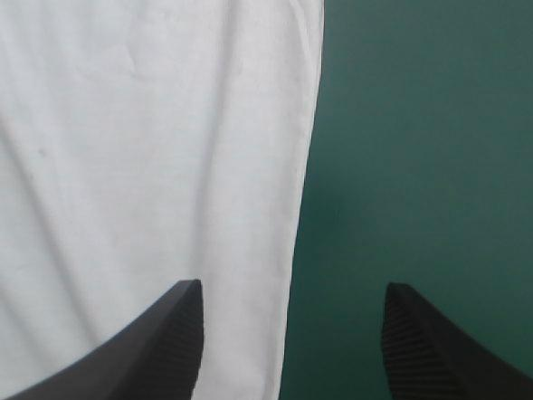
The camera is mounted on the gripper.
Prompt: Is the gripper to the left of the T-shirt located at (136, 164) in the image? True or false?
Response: false

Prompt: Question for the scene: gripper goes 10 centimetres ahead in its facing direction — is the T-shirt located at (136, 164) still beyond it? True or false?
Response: true

